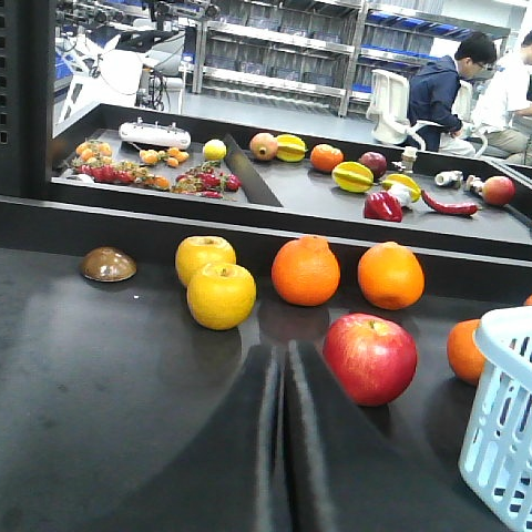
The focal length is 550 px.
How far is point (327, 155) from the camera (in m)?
1.47
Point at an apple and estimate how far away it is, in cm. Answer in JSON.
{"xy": [368, 351], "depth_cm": 54.3}
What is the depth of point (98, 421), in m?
0.48
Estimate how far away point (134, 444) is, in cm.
46.6
